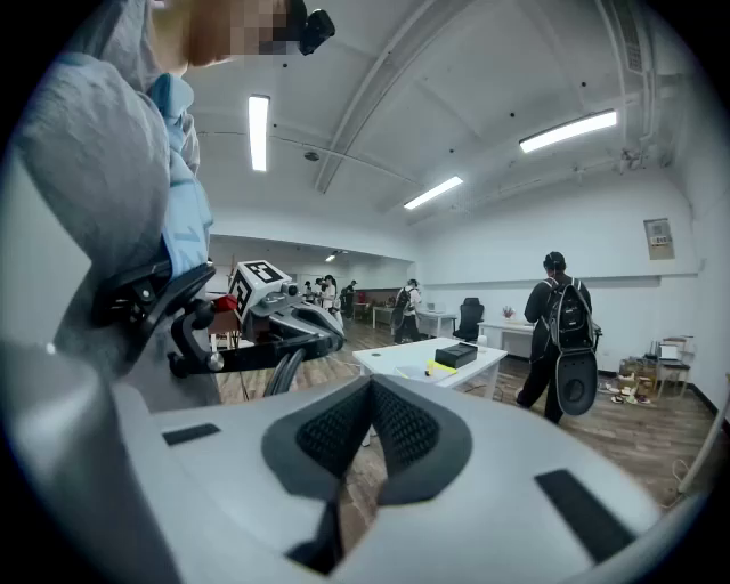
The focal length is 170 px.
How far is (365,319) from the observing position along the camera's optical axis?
20.875 ft

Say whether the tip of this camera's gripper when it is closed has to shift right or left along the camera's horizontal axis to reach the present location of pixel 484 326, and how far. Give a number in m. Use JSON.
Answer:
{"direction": "right", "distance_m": 1.724}

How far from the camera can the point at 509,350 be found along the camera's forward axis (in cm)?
266.1

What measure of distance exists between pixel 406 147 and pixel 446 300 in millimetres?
3359

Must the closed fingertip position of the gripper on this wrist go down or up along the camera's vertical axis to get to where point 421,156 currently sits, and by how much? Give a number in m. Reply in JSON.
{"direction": "up", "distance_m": 2.256}

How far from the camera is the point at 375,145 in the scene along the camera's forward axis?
2.21 metres

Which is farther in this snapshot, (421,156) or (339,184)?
(339,184)

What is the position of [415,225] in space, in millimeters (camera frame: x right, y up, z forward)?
(1234, 1809, 4499)

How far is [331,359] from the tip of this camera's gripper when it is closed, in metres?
2.92

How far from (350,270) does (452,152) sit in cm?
492.1

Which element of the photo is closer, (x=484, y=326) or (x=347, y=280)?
(x=484, y=326)

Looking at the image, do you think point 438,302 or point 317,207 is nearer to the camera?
point 317,207

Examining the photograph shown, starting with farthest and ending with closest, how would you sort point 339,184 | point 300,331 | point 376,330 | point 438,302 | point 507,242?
point 376,330 → point 438,302 → point 339,184 → point 507,242 → point 300,331

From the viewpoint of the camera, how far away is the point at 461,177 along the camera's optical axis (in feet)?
8.59

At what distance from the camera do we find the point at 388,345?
3803 mm

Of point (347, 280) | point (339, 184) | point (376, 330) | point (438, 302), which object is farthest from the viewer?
point (347, 280)

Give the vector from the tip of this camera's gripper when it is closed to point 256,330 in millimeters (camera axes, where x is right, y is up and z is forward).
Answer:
(-158, -4, 111)

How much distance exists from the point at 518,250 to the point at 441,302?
213.7cm

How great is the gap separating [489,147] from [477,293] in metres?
2.74

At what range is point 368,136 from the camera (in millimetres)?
1937

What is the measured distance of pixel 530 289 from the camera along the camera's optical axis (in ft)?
7.88

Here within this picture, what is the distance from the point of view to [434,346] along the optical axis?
1219 mm

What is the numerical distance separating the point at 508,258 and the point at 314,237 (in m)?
3.82

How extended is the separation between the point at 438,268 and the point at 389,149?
9.438 ft

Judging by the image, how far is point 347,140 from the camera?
2064mm

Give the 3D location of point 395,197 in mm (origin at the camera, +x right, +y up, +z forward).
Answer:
(544, 2088, 3573)

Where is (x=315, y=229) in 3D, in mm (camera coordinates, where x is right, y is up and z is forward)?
(-1152, 1266, 3366)
